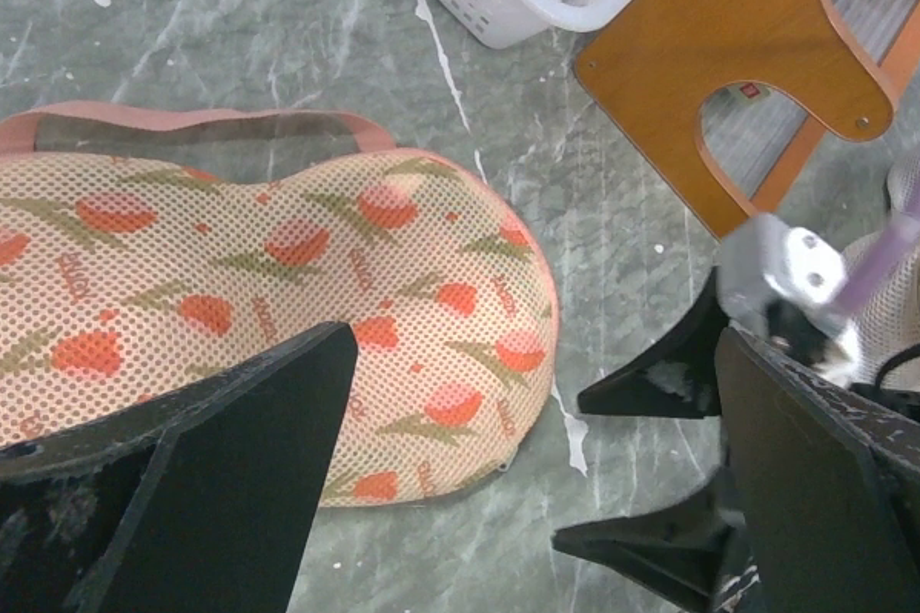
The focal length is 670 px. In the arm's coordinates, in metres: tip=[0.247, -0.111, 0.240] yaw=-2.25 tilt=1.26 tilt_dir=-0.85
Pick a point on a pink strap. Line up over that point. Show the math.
Pink strap: at (13, 139)
Where the gripper would land: (337, 417)
Error right in the picture ≈ -0.161 m
Error up in the picture ≈ 0.115 m
Picture right, in the arm's axes = (cos(yaw), sin(yaw)) = (cos(-2.25), sin(-2.25)) = (-0.628, -0.778)
Picture up, in the arm's axes = (-sin(yaw), cos(yaw)) = (0.778, -0.628)
Move = error right × picture right + error up × picture up = -0.161 × (-0.628, -0.778) + 0.115 × (0.778, -0.628) = (0.191, 0.053) m
Target = tip + move = (0.247, -0.111) + (0.191, 0.053) = (0.438, -0.058) m
Distance to move = √(0.191² + 0.053²) = 0.198 m
Lined up before the move (within 0.02 m)? 0.198 ≥ 0.02, so no
